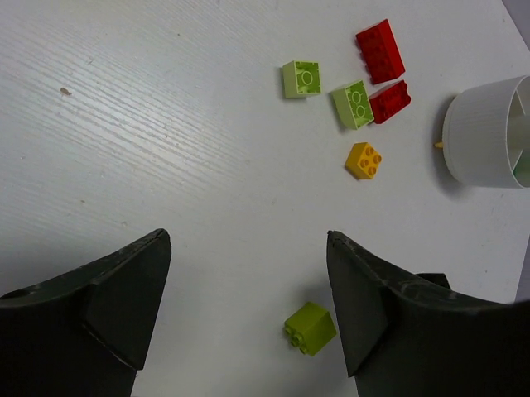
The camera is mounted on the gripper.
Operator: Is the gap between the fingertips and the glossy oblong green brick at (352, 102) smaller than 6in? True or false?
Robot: false
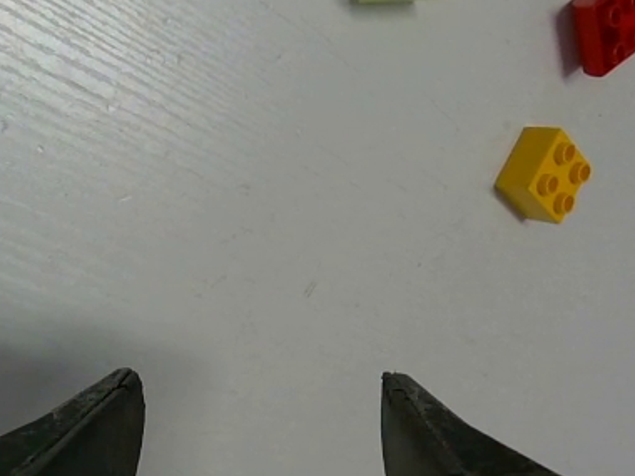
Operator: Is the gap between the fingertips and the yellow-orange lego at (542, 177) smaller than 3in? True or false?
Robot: false
